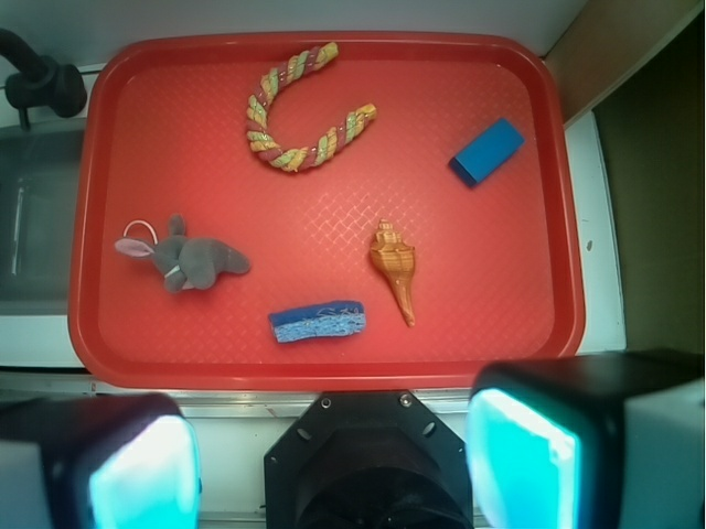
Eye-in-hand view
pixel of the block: [485, 151]
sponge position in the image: [318, 322]
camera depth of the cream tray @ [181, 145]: not in the image
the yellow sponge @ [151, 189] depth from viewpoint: not in frame
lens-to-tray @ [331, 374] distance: 279 mm
